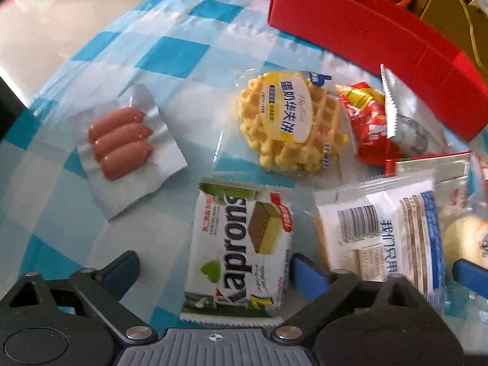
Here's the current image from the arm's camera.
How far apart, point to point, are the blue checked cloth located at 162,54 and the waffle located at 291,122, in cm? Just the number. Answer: 14.6
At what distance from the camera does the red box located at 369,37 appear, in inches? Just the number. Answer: 7.1
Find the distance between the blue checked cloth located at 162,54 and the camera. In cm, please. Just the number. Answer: 21.1
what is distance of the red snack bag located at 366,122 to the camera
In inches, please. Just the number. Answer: 6.5
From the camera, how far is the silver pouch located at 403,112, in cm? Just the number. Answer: 14.5
